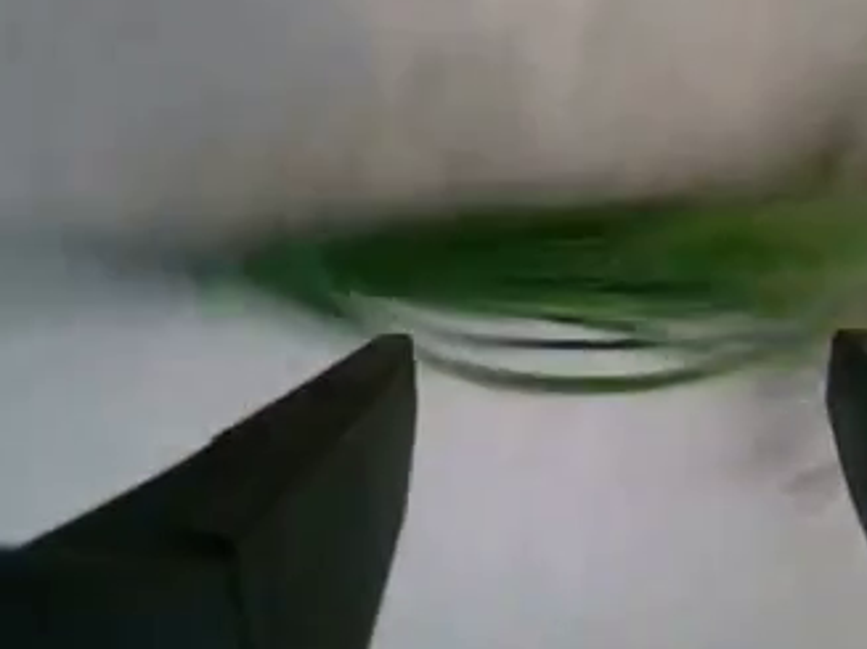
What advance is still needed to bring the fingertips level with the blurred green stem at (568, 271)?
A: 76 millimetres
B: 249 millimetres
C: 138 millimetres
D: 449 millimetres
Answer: A
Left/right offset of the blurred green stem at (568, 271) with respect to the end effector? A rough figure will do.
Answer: left 4 millimetres
